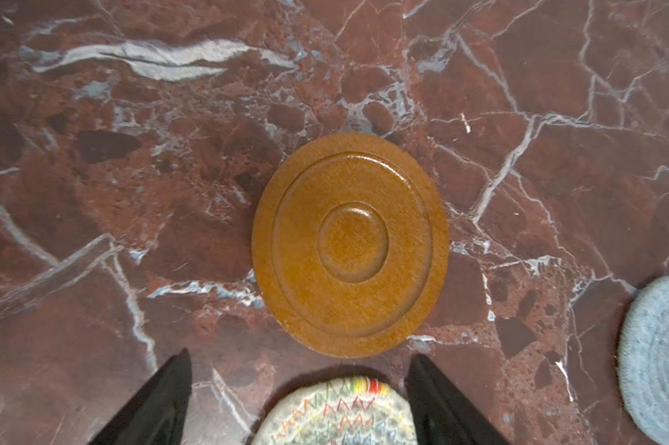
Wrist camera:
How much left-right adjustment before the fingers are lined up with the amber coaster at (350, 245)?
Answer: right: 2.9 centimetres
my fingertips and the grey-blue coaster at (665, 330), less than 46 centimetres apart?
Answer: yes
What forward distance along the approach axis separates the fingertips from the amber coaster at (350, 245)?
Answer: ~7.5 centimetres
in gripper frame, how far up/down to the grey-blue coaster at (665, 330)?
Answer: down: 8.3 centimetres
